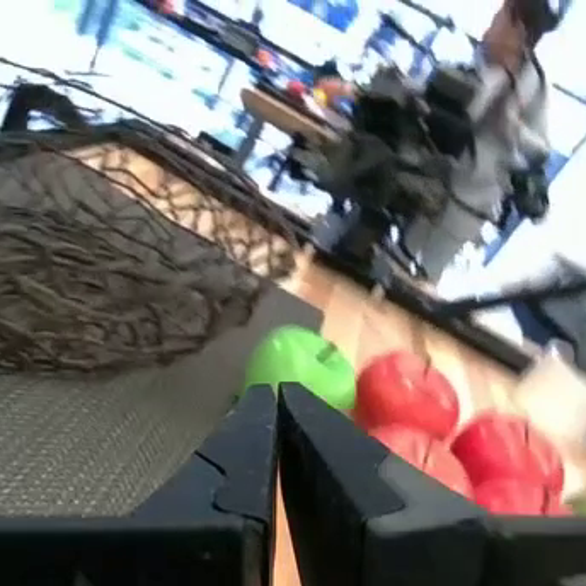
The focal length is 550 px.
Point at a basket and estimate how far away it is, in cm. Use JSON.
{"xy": [48, 256], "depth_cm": 24.0}
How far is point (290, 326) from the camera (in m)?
0.55
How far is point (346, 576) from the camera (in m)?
0.07
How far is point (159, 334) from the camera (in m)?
0.30
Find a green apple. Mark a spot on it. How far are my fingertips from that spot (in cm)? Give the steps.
Where the fingertips would meet: at (274, 409), depth ≈ 11.0 cm
Green apple: at (300, 361), depth ≈ 36.1 cm
Forward = object depth − fingertip depth = 36.1 − 11.0 = 25.1 cm
Right of the fingertips ≈ 4.1 cm
Down from the fingertips ≈ 1.3 cm
Straight-line distance = √(forward² + right² + down²) = √(25.1² + 4.1² + 1.3²) = 25.5 cm
